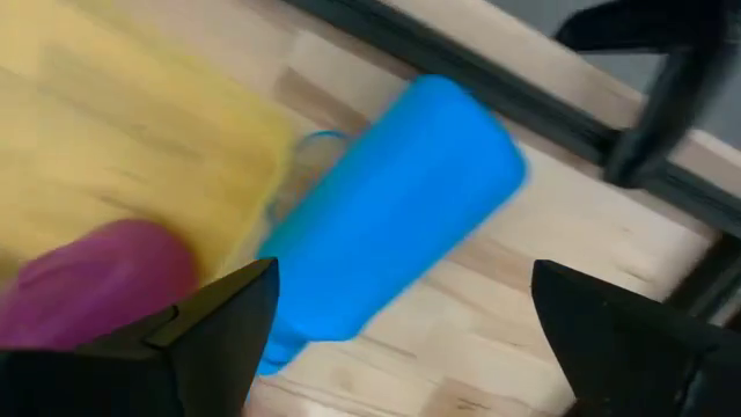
the blue bottle at (394, 209) forward separation from the gripper tips along the gripper's axis (centimetres) = 7
